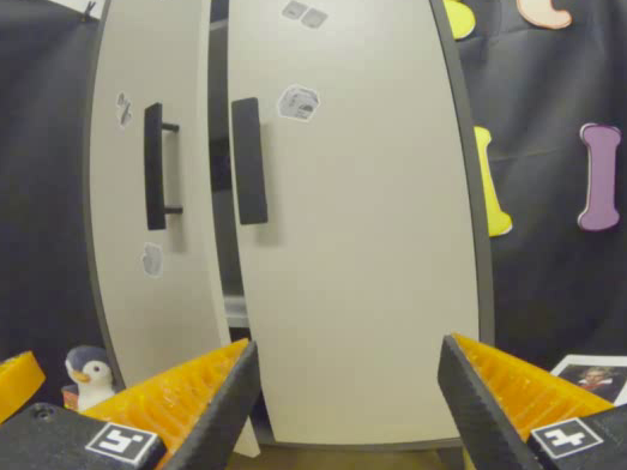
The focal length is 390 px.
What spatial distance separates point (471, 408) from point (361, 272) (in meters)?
0.307

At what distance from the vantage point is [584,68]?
2.337ft

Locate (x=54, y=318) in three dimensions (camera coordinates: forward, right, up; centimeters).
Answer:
(75.3, -61.7, -24.4)

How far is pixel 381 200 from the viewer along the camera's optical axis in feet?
1.325

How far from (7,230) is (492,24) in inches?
52.76

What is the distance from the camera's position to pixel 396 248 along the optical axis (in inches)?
15.92

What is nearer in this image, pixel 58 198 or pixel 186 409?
pixel 186 409

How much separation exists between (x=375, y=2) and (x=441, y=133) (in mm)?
206

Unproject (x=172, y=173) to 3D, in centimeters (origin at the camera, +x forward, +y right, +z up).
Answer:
(39.9, -15.7, 7.4)

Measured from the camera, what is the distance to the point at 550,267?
814mm

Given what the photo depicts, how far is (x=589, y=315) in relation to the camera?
31.38 inches

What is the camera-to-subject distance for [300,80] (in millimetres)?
412

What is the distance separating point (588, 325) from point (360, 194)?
0.839 meters

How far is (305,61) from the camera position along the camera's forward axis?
40.9 cm

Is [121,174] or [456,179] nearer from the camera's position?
[456,179]

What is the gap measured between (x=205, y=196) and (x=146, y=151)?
0.326 ft

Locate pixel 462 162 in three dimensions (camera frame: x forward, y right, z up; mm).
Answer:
(383, 160, 86)

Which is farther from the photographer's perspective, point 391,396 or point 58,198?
point 58,198

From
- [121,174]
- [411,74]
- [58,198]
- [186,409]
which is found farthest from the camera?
[58,198]

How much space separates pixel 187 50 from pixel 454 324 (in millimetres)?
463

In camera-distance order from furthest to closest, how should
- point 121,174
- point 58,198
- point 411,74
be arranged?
1. point 58,198
2. point 121,174
3. point 411,74

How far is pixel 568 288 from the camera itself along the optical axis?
807mm

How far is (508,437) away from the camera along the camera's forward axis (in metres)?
0.079
